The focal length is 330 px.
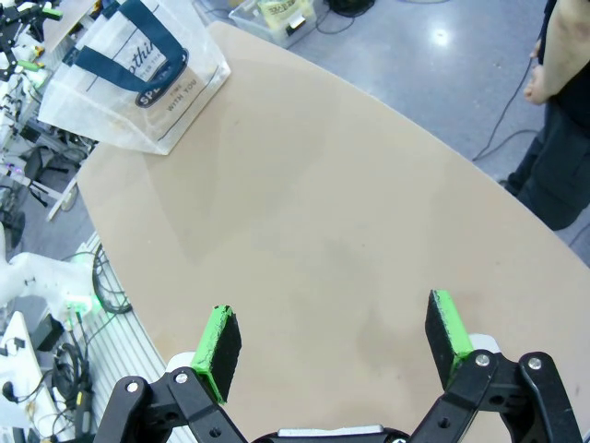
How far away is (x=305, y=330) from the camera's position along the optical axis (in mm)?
467

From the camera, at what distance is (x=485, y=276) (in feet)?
1.366

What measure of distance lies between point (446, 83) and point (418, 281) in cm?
139.6

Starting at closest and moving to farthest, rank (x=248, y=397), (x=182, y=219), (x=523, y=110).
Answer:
(x=248, y=397)
(x=182, y=219)
(x=523, y=110)

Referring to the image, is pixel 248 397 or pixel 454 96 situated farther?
pixel 454 96

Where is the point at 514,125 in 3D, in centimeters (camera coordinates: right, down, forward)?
(99.5, -47.3, 128.2)

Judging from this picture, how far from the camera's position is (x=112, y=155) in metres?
0.733

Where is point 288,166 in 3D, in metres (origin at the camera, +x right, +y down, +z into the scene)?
(-0.021, -0.104, 0.570)

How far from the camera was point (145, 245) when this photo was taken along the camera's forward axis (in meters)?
0.605

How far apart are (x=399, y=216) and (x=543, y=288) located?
24.5cm

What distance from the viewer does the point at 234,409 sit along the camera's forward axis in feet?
1.486

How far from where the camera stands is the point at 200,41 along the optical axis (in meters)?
0.590

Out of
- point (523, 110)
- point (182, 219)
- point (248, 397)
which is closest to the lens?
point (248, 397)

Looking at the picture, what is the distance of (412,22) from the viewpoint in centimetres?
164.9

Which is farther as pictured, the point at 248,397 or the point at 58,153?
the point at 58,153

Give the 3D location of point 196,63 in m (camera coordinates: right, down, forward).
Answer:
(-0.211, -0.335, 0.608)

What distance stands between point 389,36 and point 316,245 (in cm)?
166.3

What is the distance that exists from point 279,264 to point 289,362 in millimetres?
150

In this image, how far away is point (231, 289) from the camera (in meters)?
0.523

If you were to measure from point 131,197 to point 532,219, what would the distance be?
2.473 ft

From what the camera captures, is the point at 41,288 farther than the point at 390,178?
Yes

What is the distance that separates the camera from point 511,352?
1.221ft

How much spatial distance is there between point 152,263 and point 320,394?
0.381 metres
